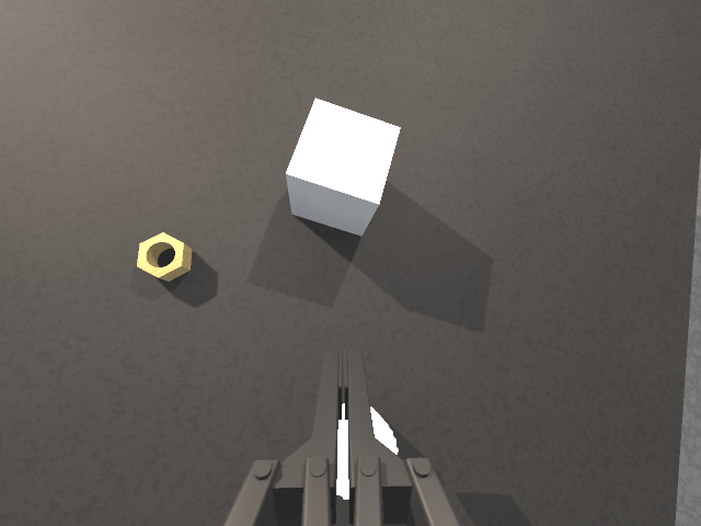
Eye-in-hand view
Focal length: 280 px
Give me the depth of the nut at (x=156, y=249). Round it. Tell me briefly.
7 inches, roughly.
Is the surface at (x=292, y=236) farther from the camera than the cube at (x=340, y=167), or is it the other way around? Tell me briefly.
It would be the surface at (x=292, y=236).
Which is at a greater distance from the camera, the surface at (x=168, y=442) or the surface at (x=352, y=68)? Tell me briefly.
The surface at (x=352, y=68) is more distant.
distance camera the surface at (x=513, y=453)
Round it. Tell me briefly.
7 inches from the camera.
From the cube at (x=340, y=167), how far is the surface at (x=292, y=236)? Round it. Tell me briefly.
Best guess: 3 inches.
